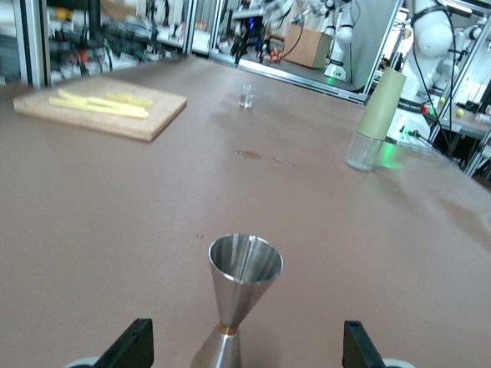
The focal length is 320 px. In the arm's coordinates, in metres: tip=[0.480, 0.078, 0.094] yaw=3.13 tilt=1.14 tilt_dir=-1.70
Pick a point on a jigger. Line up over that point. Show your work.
Jigger: at (245, 263)
Spot straight below the gripper: below the picture
Gap right in the picture: about -0.004 m
Gap up in the picture: about 0.061 m
Picture right, in the arm's axes = (cos(yaw), sin(yaw)) = (cos(3.13), sin(3.13)) = (-1.000, 0.012)
Picture up, in the arm's axes = (-sin(yaw), cos(yaw)) = (-0.012, -1.000)
Move = gap right * picture right + gap up * picture up = -0.004 * (-1.000, 0.012) + 0.061 * (-0.012, -1.000) = (0.003, -0.061) m
Goal = tip + move = (0.480, 0.078) + (0.003, -0.061) = (0.483, 0.017) m
Distance to move = sqrt(0.003^2 + (-0.061)^2) = 0.061 m
Lined up before the move (within 0.02 m)? 0.061 >= 0.02, so no
